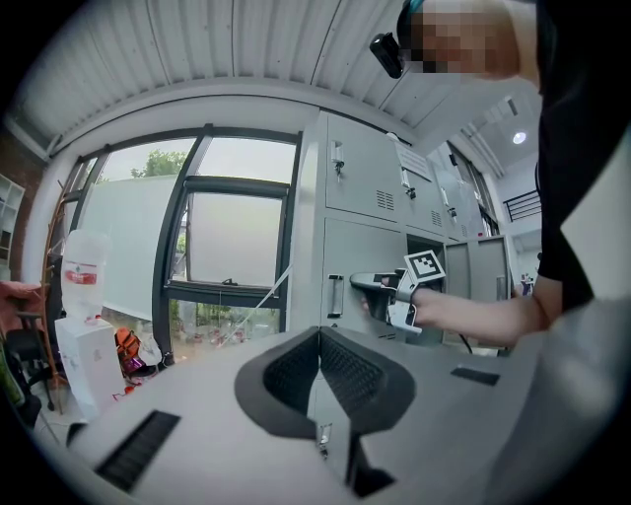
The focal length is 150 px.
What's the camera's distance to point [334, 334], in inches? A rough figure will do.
Roughly 4 in.
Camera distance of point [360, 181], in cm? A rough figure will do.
Approximately 44 cm.
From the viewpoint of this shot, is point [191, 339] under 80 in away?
Yes.
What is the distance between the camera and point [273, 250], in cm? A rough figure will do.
The camera is 120 cm from point [273, 250].
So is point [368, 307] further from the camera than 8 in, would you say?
Yes.
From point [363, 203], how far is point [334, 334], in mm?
Around 411 mm.
